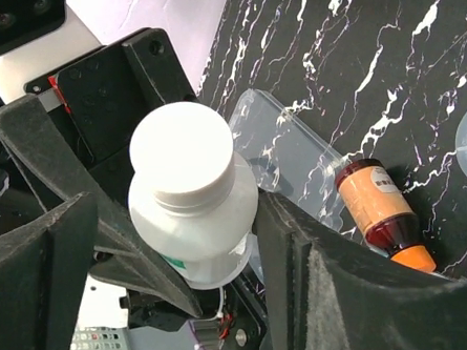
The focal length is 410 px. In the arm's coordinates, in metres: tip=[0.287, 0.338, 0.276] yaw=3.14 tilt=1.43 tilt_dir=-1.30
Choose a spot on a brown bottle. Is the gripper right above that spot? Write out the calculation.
Brown bottle: pixel (382, 212)
Going straight down, the gripper lands at: (176, 199)
Offset right in the picture ≈ -0.076 m (as if seen from straight overhead; perspective puts the point's pixel right of the landing spot)
Offset up in the picture ≈ 0.035 m (as if seen from straight overhead; perspective puts the point's pixel below the landing spot)
Picture right, in the arm's axes = (cos(yaw), sin(yaw)) = (cos(3.14), sin(3.14)) = (-1.000, 0.002)
Picture up, in the arm's axes = (-sin(yaw), cos(yaw)) = (-0.002, -1.000)
Move = offset right × picture right + offset up × picture up = -0.076 × (-1.000, 0.002) + 0.035 × (-0.002, -1.000) = (0.076, -0.035) m
New position = tip + move = (0.287, 0.338) + (0.076, -0.035) = (0.363, 0.303) m
Length of the move = √(0.076² + (-0.035)²) = 0.084 m
Lined up (within 0.02 m)? 0.084 ≥ 0.02, so no
